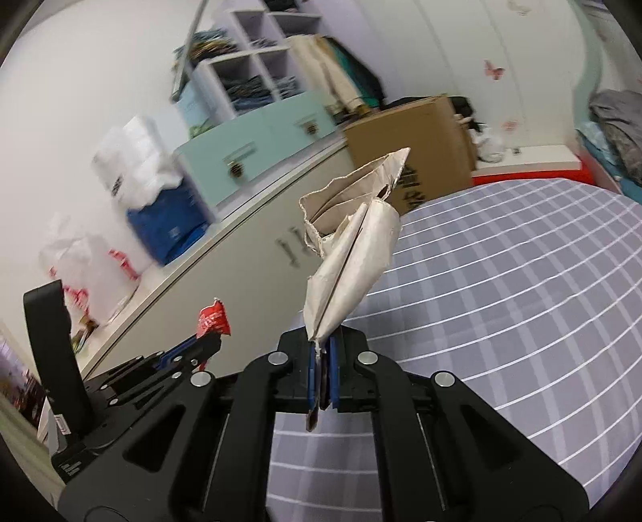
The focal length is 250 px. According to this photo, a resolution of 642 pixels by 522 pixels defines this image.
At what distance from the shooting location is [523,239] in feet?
0.74

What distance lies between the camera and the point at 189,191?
2.432 feet

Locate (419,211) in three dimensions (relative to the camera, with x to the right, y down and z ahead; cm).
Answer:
(16.2, -6.1, 39.2)

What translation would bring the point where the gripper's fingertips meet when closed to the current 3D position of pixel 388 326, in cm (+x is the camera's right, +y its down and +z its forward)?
(6.6, 4.3, 10.8)

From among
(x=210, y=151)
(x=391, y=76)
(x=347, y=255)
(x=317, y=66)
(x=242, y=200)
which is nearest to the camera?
(x=347, y=255)

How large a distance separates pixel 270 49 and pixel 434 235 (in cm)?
113.4

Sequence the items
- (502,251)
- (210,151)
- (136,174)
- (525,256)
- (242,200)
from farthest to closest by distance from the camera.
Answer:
1. (242,200)
2. (210,151)
3. (136,174)
4. (502,251)
5. (525,256)

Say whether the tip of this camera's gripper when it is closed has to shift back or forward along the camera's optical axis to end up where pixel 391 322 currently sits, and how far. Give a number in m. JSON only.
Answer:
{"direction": "forward", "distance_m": 0.110}

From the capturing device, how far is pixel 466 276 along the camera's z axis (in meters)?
0.24

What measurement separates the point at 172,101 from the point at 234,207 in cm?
47.2

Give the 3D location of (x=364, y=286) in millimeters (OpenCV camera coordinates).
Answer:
(16, 15, 95)

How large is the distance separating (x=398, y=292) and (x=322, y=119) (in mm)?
1032

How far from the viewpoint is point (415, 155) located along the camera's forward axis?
2.893 ft

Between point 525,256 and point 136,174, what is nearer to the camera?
point 525,256

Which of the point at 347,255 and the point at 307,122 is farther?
the point at 307,122

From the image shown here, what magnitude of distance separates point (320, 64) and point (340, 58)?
0.13 meters

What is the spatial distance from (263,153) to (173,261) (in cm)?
50.4

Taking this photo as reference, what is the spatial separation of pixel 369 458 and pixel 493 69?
1.67 m

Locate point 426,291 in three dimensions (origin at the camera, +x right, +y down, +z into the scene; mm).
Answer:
(113, 48, 250)

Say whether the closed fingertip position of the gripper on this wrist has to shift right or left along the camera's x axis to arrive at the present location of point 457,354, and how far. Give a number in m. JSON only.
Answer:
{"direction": "right", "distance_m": 0.113}

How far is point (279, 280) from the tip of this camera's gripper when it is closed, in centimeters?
70.0

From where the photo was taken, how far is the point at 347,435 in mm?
156

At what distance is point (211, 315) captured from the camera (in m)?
0.19

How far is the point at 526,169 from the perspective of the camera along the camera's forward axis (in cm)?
89.1

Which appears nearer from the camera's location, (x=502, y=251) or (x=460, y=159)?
(x=502, y=251)

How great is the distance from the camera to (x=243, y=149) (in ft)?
2.63

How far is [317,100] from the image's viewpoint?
1033mm
